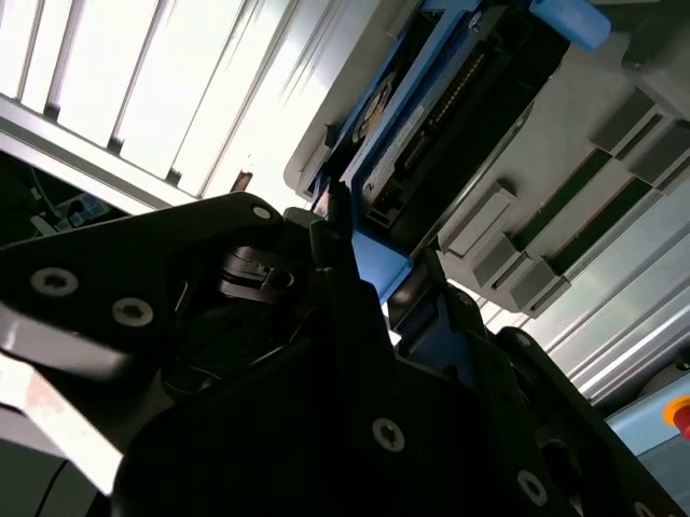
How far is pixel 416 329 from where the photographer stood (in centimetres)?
12.4

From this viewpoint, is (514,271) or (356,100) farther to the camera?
(514,271)

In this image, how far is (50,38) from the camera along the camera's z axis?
0.24 m

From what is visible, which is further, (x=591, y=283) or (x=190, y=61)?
(x=591, y=283)

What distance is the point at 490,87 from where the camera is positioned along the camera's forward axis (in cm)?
11.0

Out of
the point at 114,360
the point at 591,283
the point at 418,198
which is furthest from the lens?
the point at 591,283

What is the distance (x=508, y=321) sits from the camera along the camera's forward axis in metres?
0.34

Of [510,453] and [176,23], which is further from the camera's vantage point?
[176,23]

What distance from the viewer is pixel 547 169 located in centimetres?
26.7

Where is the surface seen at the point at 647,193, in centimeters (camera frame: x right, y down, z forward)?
(19.8, -4.1, 27.4)

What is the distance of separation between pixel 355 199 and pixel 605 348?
322mm

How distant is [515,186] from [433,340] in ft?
0.64

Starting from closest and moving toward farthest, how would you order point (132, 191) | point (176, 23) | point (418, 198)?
point (418, 198), point (176, 23), point (132, 191)

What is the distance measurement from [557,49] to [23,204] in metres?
1.41

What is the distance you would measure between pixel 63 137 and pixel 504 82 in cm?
27.0

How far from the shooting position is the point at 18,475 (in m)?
0.76

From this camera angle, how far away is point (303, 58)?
243 millimetres

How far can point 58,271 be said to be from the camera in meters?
0.07

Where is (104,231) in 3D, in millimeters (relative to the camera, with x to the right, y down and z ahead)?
(-45, -5, 79)

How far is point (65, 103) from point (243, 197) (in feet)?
0.72

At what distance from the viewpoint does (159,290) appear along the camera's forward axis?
72 mm

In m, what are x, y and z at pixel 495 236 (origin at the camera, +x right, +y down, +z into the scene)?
(0.103, -0.014, 0.287)

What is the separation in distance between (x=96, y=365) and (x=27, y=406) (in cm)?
1.5
